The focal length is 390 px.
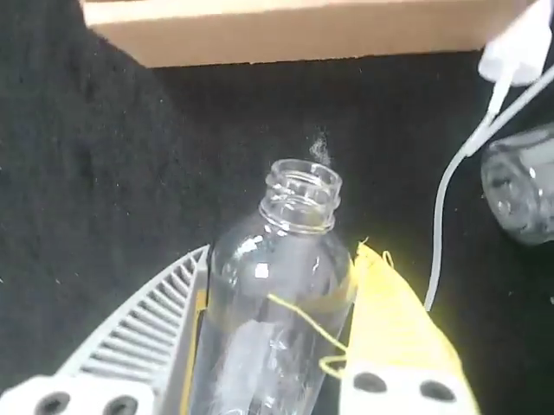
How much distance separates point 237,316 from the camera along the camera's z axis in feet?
0.374

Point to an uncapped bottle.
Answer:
[290,234]

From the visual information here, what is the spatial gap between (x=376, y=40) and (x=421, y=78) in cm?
3.4

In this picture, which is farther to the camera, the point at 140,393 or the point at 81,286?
the point at 81,286

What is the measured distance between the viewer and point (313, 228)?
0.377ft

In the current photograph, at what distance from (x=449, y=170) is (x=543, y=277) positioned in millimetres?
65

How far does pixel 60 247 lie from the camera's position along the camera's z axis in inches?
8.36

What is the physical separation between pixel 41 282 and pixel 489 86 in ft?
0.822

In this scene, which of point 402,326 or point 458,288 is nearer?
point 402,326

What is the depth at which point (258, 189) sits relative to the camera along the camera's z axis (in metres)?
0.200

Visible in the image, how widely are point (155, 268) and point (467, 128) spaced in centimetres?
17.1

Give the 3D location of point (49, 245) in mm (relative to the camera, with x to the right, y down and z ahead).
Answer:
(-123, 19, 213)

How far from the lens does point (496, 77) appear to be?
181 millimetres

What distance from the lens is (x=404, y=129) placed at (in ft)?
0.630

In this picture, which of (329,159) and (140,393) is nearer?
(140,393)

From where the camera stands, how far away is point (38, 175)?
21.6 cm

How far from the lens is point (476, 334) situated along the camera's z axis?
0.602 feet

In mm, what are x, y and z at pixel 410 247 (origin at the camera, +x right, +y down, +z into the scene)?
(64, 19, 189)
